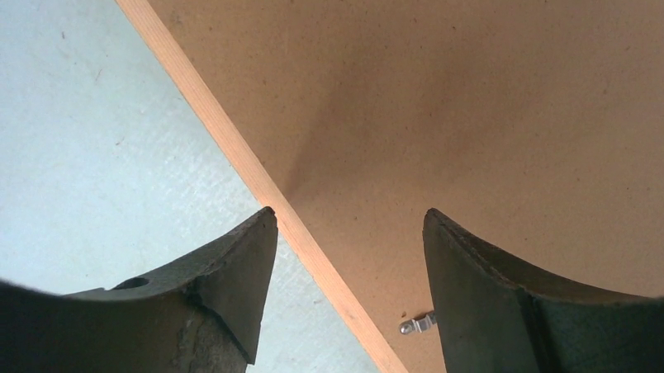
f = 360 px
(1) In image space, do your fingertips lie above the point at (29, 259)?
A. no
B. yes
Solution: B.
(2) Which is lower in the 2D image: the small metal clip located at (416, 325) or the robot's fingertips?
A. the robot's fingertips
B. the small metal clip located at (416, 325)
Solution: B.
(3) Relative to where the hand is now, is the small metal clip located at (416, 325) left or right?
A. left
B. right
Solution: B.
